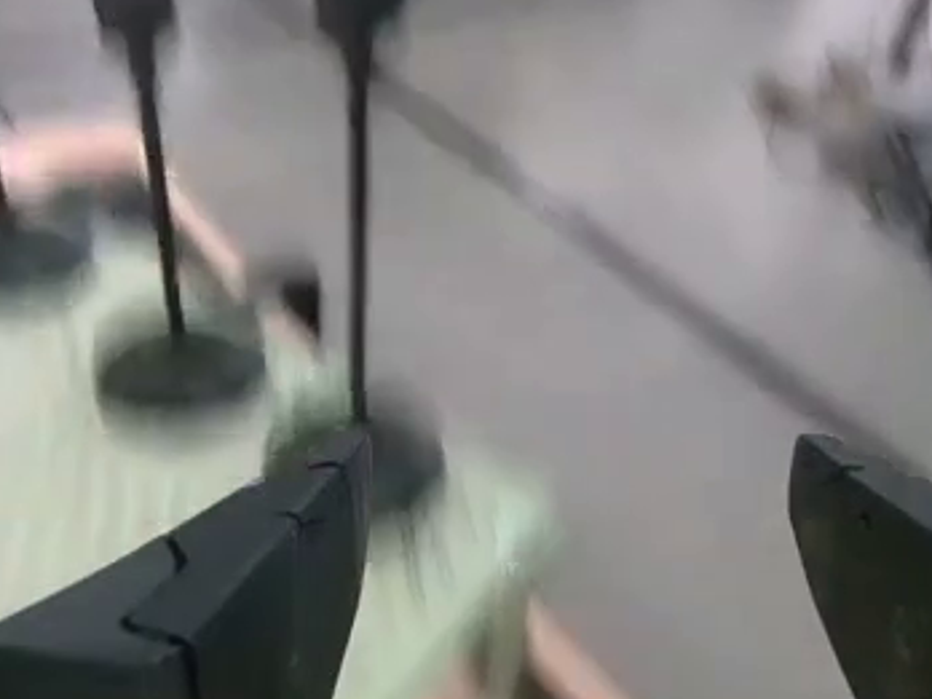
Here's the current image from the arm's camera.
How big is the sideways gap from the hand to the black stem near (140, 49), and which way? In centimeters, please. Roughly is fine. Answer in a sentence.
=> Measured sideways from the fingers, the position of the black stem near (140, 49) is 12 cm left.
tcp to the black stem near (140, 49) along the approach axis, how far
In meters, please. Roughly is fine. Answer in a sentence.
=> The gripper's remaining advance to be level with the black stem near (140, 49) is 0.18 m.
